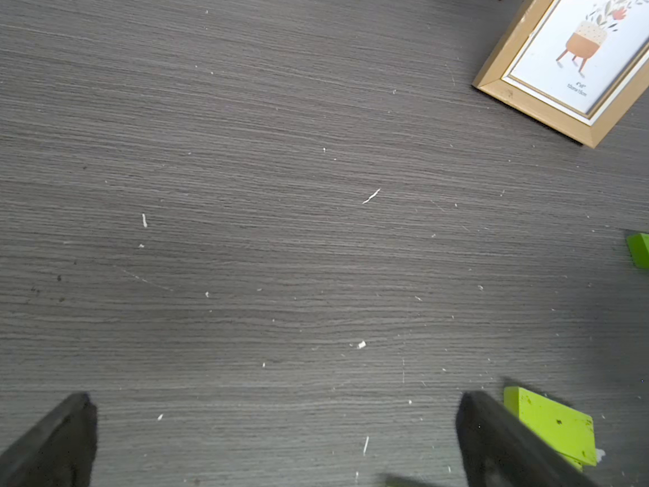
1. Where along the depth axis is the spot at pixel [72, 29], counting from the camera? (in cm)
~28.3cm
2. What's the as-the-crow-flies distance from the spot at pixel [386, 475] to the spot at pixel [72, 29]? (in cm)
~39.8cm
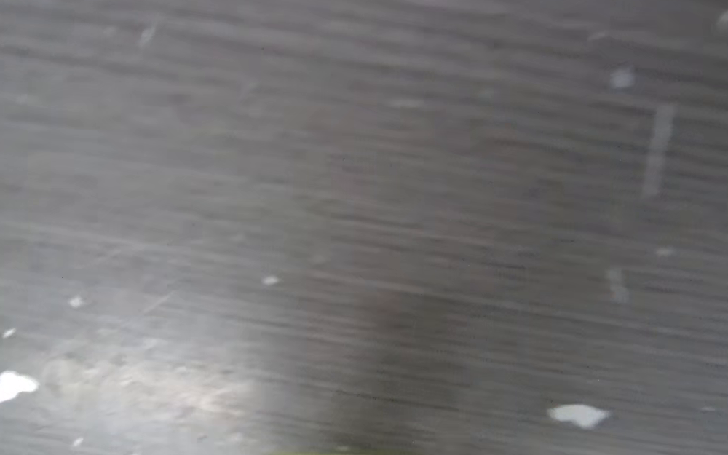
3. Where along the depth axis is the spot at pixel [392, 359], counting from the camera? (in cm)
~10.7cm
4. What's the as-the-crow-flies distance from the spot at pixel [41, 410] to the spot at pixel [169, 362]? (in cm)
~3.4cm
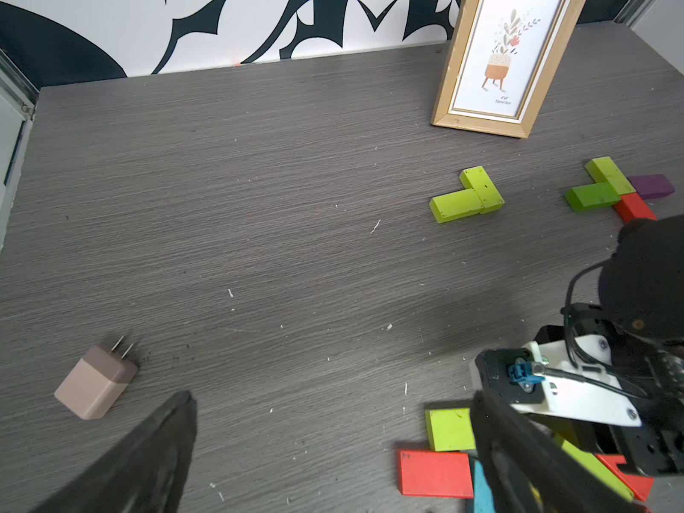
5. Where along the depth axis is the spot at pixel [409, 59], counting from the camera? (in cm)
~50.5cm
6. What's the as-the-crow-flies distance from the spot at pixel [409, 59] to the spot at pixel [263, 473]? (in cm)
~59.4cm
